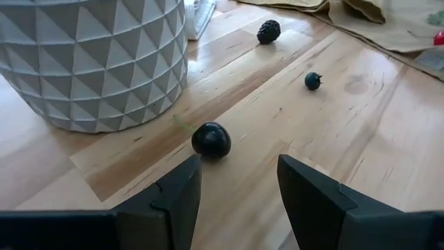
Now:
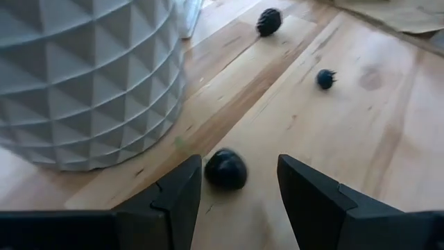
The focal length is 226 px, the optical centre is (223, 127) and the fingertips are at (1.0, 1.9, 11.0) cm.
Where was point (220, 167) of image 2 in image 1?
[206, 136]
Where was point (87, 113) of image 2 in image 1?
[100, 73]
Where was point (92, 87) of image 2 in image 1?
[109, 50]
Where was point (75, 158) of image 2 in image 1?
[84, 117]
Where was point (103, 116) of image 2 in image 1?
[113, 78]
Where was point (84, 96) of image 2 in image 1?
[101, 57]
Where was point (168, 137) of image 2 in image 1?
[166, 115]
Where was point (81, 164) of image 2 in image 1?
[89, 124]
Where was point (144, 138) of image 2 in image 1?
[145, 109]
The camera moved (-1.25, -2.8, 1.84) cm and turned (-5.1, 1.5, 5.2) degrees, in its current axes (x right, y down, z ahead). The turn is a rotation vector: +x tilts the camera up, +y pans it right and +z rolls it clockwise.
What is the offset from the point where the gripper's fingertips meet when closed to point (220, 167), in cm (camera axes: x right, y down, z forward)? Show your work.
In image 1: (206, 136)
Lens distortion: small
Without the rotation = (206, 136) rotated by (5.1, -1.5, -5.2) degrees = (200, 118)
Parallax in y = 118 - 167 = -49 px
Pixels from centre = 118 - 127 = -9 px
Depth = (focal length · move down - pixels from centre · move ahead) / parallax = (226 · (-2.8) - (-9) · 1.84) / (-49) = (-632.8 - (-16.56)) / (-49) = -616.24 / (-49) = 12.6 cm
Right of the camera = (x - centre x) · depth / focal length = (220 - 223) · 12.6 / 226 = -0.2 cm
Down from the camera = (y - centre y) · depth / focal length = (167 - 127) · 12.6 / 226 = 2.2 cm
From the fingertips = (right, down, depth) - fingertips = (-0.2, 2.2, 12.6) - (1.0, 1.9, 11.0) = (-1.2, 0.3, 1.6) cm
Is that point where the fingertips would close? maybe
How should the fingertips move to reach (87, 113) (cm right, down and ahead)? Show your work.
In image 1: (100, 73)
Lens distortion: small
Without the rotation = (100, 73) rotated by (5.1, -1.5, -5.2) degrees = (84, 62)
Parallax in y = 62 - 113 = -51 px
Pixels from centre = 62 - 127 = -65 px
Depth = (focal length · move down - pixels from centre · move ahead) / parallax = (226 · (-2.8) - (-65) · 1.84) / (-51) = (-632.8 - (-119.6)) / (-51) = -513.2 / (-51) = 10.1 cm
Right of the camera = (x - centre x) · depth / focal length = (87 - 223) · 10.1 / 226 = -6.1 cm
Down from the camera = (y - centre y) · depth / focal length = (113 - 127) · 10.1 / 226 = -0.6 cm
From the fingertips = (right, down, depth) - fingertips = (-6.1, -0.6, 10.1) - (1.0, 1.9, 11.0) = (-7.1, -2.5, -0.9) cm
Is that point where the fingertips would close? no
